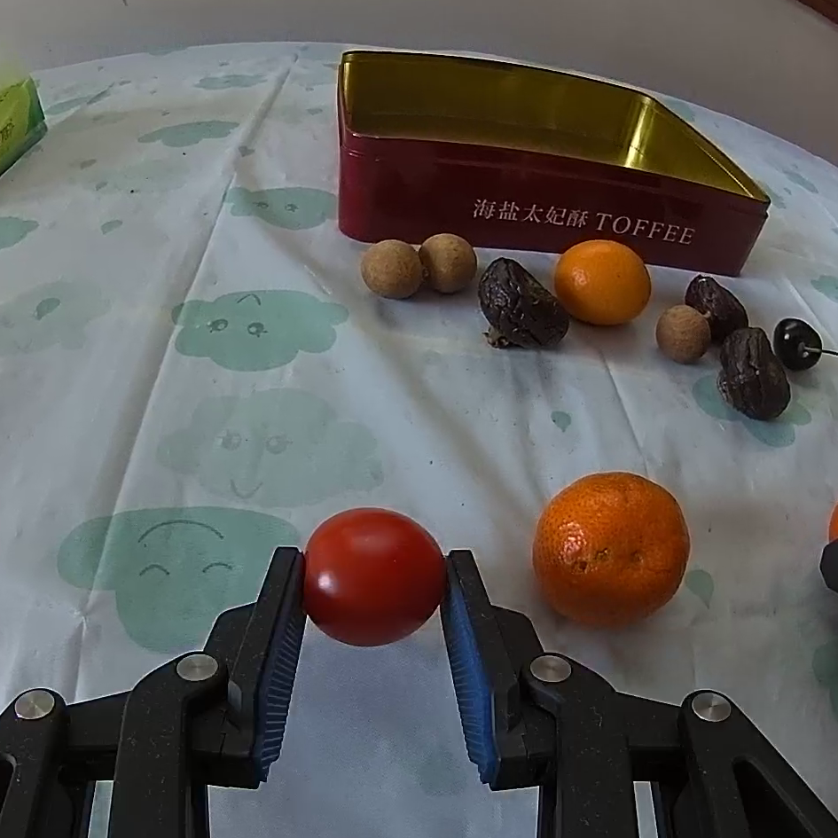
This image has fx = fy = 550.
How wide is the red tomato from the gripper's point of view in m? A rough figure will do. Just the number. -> 0.03
